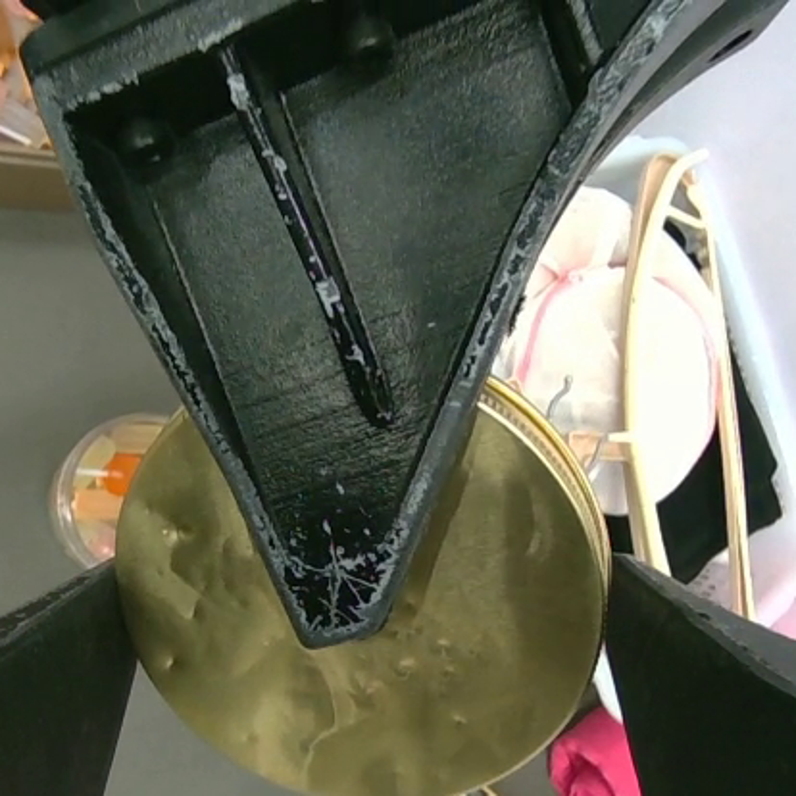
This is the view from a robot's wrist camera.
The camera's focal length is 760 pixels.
### Estimate how far the gold round tin @ x=423, y=710 sits to the left or right of the gripper tips. Give it in cm.
Close to 0.9 cm to the right.

